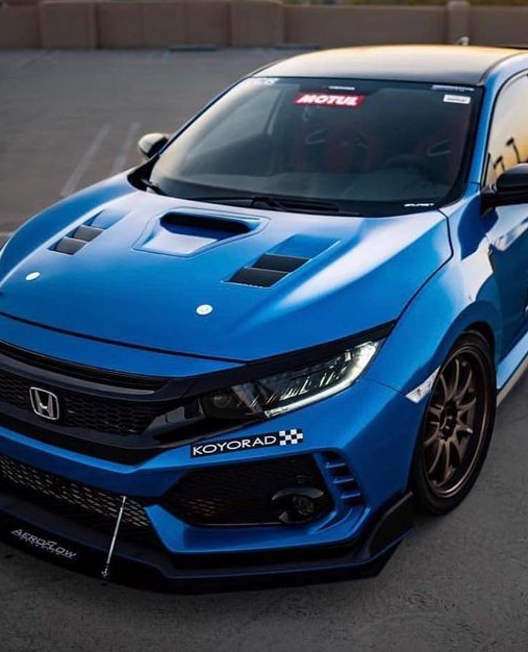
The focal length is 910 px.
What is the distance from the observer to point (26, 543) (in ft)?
9.99

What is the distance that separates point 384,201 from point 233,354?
1342 mm

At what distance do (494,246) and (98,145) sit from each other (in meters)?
8.43

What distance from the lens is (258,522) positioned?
2.89 metres

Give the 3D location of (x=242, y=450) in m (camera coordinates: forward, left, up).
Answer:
(2.77, 0.07, -0.37)

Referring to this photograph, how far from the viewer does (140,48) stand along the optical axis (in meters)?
27.6

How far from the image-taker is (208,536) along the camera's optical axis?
2869 millimetres

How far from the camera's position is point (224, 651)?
2910 mm

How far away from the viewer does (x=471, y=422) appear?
360cm

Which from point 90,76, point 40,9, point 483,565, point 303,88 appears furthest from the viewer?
point 40,9

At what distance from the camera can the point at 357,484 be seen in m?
2.85

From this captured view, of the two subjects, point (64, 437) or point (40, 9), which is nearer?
point (64, 437)

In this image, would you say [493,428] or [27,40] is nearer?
[493,428]

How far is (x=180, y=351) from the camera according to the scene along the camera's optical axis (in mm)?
2835

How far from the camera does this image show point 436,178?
3.92 meters

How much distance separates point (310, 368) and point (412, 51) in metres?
2.76

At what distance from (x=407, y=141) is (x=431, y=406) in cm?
144

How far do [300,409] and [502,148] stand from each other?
197cm

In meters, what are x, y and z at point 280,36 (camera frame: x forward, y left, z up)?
(27.69, -0.51, 8.96)

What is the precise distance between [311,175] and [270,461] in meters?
1.73

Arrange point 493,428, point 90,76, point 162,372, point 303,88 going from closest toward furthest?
point 162,372
point 493,428
point 303,88
point 90,76

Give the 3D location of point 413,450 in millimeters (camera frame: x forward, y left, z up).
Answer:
(3061, -503, -417)

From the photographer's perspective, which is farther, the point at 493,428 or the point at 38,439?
the point at 493,428
